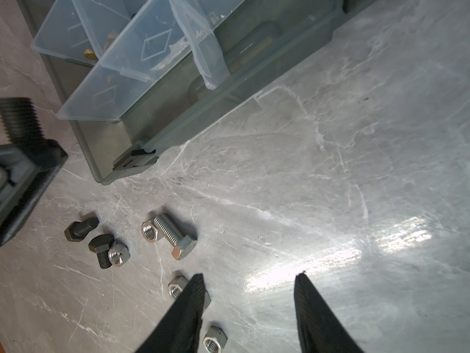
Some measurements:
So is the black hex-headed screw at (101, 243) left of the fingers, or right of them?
Left.
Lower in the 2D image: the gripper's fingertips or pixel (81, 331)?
Pixel (81, 331).
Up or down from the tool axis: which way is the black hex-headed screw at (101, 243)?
Down.
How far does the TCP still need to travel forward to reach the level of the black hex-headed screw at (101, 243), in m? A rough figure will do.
0.13 m.
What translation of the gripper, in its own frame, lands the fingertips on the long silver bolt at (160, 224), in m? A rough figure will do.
0.10 m to the left / 0.06 m down / 0.11 m forward.
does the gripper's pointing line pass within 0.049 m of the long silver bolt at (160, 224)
No.
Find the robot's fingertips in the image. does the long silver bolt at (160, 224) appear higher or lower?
Higher.
